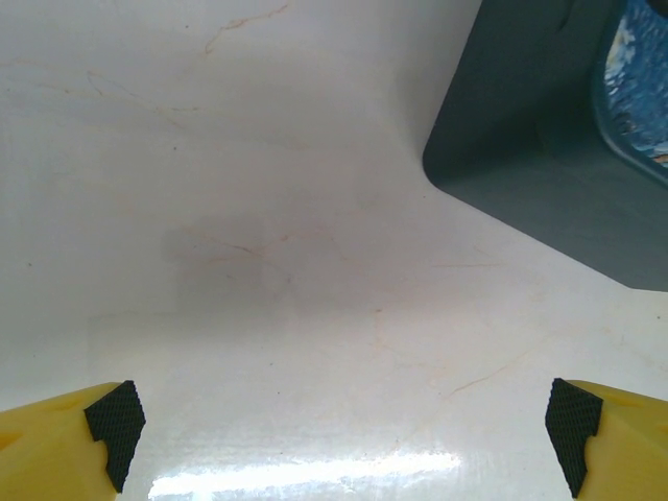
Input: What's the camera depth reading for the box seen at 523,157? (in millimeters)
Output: Depth: 98 millimeters.
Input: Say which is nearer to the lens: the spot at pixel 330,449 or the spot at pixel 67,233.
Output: The spot at pixel 67,233 is in front.
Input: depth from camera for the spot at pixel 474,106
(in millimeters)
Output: I'd say 124 millimeters.
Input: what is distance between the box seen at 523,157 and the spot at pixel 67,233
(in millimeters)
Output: 128 millimeters
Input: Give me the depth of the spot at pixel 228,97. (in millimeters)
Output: 134 millimeters from the camera.
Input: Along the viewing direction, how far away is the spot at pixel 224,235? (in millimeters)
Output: Roughly 133 millimeters.
